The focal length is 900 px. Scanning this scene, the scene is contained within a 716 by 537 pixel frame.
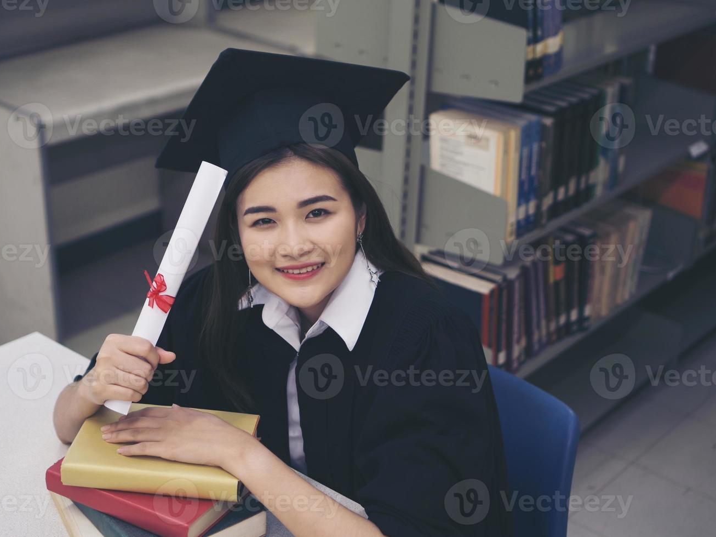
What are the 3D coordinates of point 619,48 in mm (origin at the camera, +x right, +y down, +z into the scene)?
(737, -619, 2534)

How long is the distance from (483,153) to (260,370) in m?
1.01

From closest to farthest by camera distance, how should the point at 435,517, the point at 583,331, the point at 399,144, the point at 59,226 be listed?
the point at 435,517
the point at 399,144
the point at 583,331
the point at 59,226

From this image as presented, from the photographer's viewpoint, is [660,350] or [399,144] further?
[660,350]

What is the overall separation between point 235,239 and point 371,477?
1.46 feet

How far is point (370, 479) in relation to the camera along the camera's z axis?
1331 millimetres

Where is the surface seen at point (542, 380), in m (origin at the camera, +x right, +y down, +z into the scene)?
(0.64, 0.39, 3.14)

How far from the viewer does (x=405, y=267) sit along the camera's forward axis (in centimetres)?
155

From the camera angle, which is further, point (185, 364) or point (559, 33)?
point (559, 33)

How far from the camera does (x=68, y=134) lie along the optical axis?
266cm

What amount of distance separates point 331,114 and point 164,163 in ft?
0.97

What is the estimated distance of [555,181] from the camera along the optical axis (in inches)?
99.6

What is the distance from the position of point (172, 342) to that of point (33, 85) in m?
1.66

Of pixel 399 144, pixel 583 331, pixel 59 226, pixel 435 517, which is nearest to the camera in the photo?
pixel 435 517

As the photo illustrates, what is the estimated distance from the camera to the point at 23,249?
290cm

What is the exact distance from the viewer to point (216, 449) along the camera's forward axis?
1235 mm

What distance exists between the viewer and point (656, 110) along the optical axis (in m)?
3.32

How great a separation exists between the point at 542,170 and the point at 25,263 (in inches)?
65.8

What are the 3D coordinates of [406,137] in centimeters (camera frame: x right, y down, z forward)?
(12, -33, 228)

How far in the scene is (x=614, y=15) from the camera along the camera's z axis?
113 inches

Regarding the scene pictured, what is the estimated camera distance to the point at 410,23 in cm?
216

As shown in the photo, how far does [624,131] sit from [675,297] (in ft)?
4.09

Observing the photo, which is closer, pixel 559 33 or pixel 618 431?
pixel 559 33
